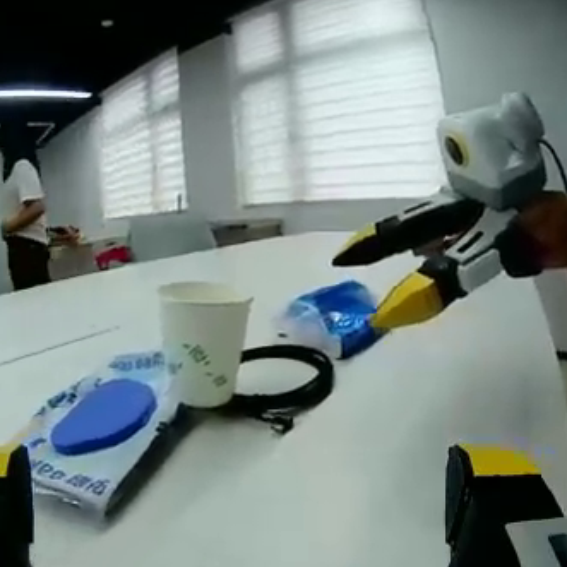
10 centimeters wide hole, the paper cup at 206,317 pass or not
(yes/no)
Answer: yes
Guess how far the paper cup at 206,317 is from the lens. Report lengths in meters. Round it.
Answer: It's roughly 0.24 meters from the lens.
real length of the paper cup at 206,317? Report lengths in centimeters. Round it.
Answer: around 10 centimeters
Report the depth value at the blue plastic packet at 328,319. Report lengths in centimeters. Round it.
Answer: The camera is 40 centimeters from the blue plastic packet at 328,319.
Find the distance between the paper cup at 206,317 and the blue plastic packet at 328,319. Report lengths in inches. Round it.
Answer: About 8 inches, straight-line.
